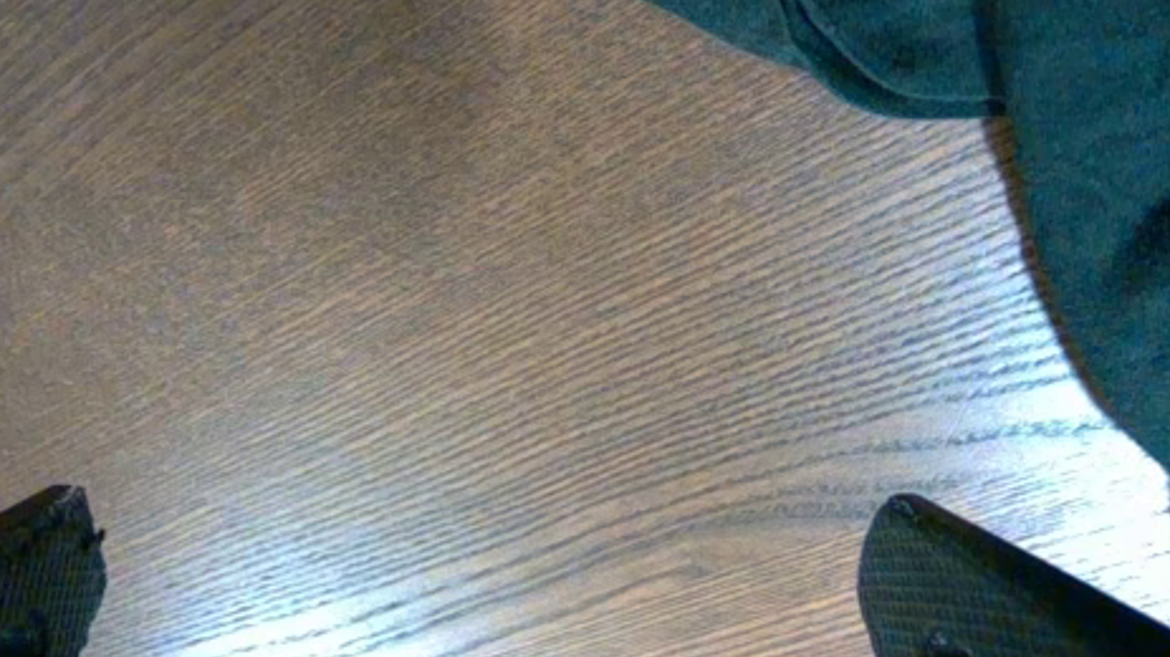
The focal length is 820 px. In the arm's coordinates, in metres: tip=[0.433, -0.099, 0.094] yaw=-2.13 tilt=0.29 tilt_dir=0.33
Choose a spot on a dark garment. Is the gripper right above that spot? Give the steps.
Dark garment: pixel (1143, 34)
Spot straight below the gripper: (582, 280)
Error right in the picture ≈ 0.100 m
Error up in the picture ≈ 0.057 m
Picture right, in the arm's axes = (cos(yaw), sin(yaw)) = (cos(-2.13), sin(-2.13)) = (-0.531, -0.848)
Picture up, in the arm's axes = (-sin(yaw), cos(yaw)) = (0.848, -0.531)
Move = error right × picture right + error up × picture up = 0.100 × (-0.531, -0.848) + 0.057 × (0.848, -0.531) = (-0.005, -0.115) m
New position = tip + move = (0.433, -0.099) + (-0.005, -0.115) = (0.428, -0.214) m
Distance to move = √((-0.005)² + (-0.115)²) = 0.115 m
Lined up (within 0.02 m)? 0.115 ≥ 0.02, so no
